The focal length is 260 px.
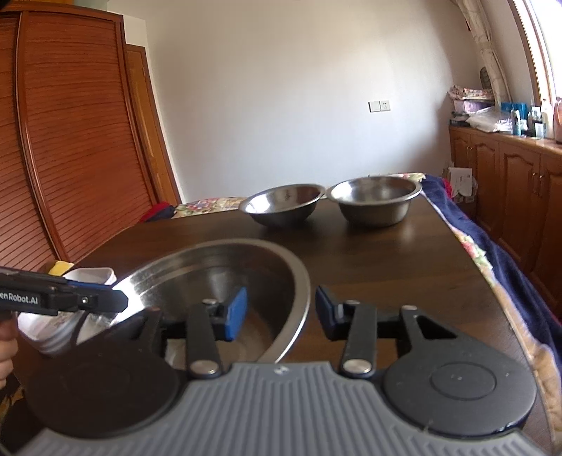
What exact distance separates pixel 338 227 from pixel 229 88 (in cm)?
214.3

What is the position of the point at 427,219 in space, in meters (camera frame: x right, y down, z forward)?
(0.197, -0.015, 0.317)

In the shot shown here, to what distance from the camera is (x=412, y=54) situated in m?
1.57

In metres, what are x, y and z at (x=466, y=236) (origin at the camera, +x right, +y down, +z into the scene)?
(0.615, 0.019, 0.720)

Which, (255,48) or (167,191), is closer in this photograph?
(255,48)

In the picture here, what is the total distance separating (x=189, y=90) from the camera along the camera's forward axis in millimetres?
2073

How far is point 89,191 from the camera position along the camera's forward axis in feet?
3.15

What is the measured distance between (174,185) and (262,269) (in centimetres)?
253.3

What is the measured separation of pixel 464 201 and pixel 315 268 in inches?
71.52

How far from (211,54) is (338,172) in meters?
1.58

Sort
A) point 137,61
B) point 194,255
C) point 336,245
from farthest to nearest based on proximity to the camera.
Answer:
1. point 137,61
2. point 336,245
3. point 194,255

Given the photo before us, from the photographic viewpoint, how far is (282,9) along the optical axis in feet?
5.30

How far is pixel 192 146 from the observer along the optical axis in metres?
2.30

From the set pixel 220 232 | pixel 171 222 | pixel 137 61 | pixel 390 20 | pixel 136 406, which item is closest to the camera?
pixel 136 406

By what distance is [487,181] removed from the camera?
1.31 metres

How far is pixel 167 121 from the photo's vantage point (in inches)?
87.94

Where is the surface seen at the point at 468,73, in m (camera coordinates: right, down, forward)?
(1.579, -1.347, 1.483)

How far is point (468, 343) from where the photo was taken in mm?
57

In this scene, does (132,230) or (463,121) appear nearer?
(132,230)

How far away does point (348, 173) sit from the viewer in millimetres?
2132

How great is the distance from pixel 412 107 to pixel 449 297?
6.974 feet

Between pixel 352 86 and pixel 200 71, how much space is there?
1.36 m

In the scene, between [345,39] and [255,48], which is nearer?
[345,39]
